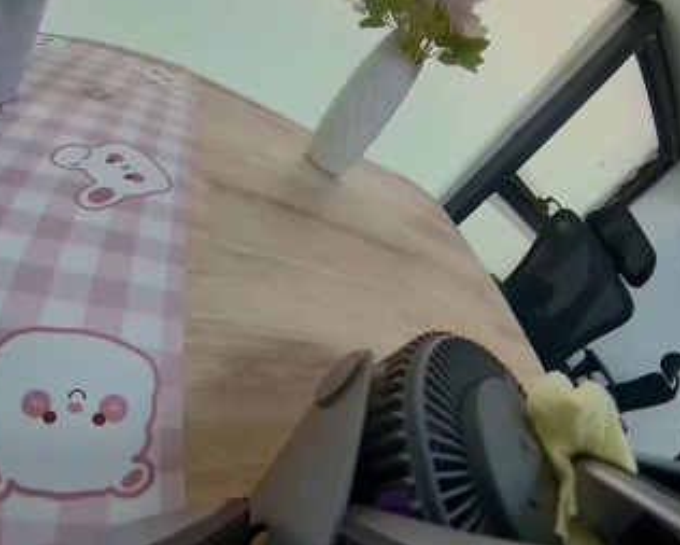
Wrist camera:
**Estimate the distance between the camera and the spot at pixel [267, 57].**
The camera is 81.7cm from the spot at pixel [267, 57].

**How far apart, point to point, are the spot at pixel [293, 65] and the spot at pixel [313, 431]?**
I get 98.4cm.

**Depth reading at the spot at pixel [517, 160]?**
Somewhere near 119.1cm.

